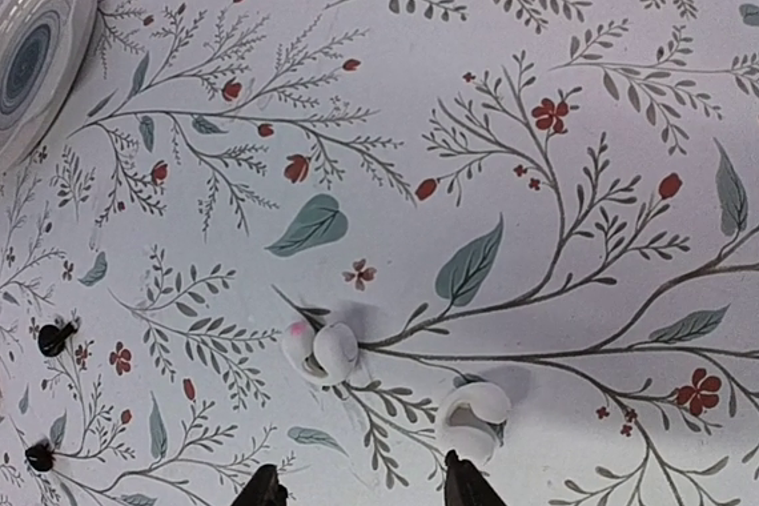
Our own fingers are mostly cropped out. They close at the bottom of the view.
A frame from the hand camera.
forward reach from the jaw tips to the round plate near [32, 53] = 9.5 in
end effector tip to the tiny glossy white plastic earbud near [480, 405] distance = 2.3 in
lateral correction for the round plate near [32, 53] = Left
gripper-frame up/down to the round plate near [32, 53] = Up 4.4 in
